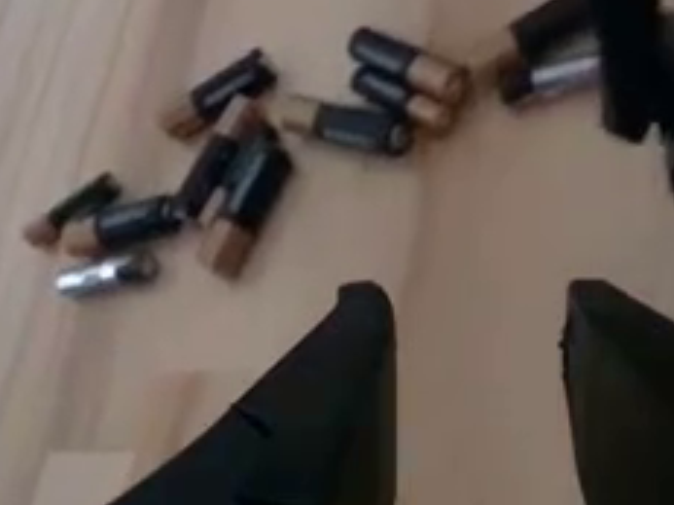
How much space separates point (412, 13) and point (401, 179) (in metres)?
0.070

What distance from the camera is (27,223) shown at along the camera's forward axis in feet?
1.319

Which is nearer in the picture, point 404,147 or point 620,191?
point 620,191

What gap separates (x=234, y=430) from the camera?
73mm

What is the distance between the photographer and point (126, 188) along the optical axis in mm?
377

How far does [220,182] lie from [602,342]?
26.1 centimetres

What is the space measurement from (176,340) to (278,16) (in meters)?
0.136

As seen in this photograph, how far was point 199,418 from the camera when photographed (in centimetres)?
31.0

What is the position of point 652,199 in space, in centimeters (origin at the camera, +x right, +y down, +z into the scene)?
(8.8, -1.5, 25.9)

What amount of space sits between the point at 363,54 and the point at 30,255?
0.165 meters

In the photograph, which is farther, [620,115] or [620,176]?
[620,176]

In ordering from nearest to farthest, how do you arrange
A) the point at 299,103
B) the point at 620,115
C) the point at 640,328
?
1. the point at 640,328
2. the point at 620,115
3. the point at 299,103

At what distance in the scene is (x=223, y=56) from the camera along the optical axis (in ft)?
1.255

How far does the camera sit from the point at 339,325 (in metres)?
0.096

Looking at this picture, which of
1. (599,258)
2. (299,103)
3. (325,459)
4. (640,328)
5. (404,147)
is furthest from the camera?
(299,103)

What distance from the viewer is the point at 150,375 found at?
12.94 inches

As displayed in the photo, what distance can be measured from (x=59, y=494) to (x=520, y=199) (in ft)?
0.596

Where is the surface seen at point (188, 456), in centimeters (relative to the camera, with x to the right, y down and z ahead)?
(-1.1, 1.4, 7.0)

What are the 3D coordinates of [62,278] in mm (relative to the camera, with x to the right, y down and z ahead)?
(-102, 9, 360)

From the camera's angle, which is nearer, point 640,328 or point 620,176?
point 640,328

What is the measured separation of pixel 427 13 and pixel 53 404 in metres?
0.194

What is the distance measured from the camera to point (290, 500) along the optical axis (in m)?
0.063

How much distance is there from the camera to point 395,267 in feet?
0.967
